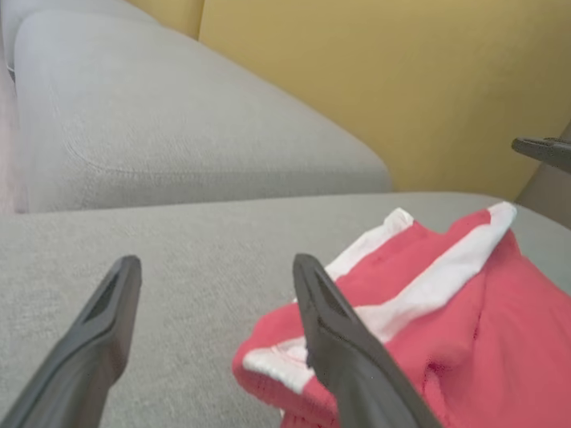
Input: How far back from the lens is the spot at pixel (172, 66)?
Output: 775 mm
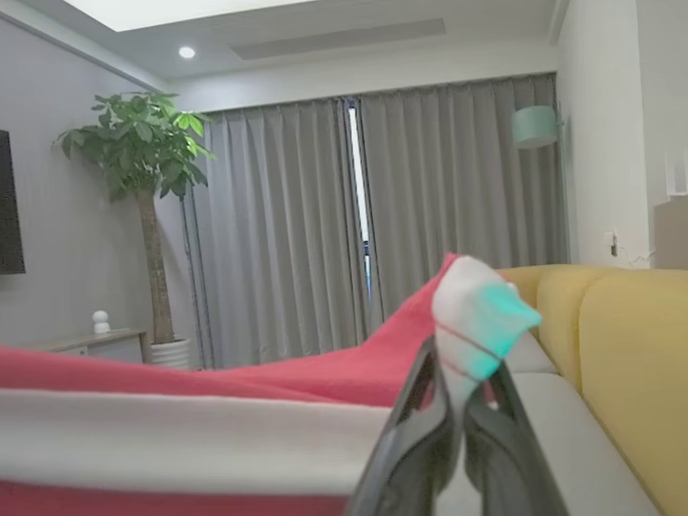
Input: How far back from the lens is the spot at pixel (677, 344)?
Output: 659 mm
